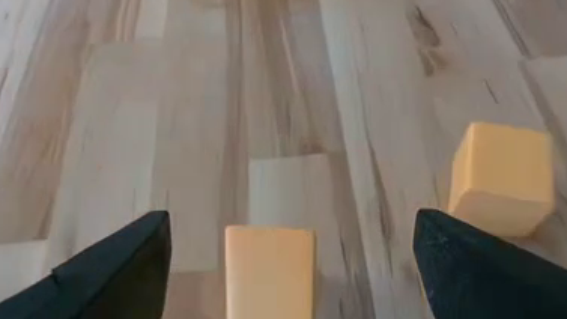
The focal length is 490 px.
the orange bar at (268, 306) further than 10 centimeters from cam Yes.
Which of the two, pixel (382, 262) or pixel (3, 131), is further from the camera? Pixel (3, 131).
Order pixel (11, 209) and pixel (143, 9) by distance to the camera: which is closest? Pixel (11, 209).
How much distance separates the camera from pixel (384, 182)? No need to be exact. 21 centimeters.
Depth reading at pixel (489, 118)? No need to be exact. 22 centimeters.
Say the depth of pixel (44, 89). No need to be exact. 25 centimeters.
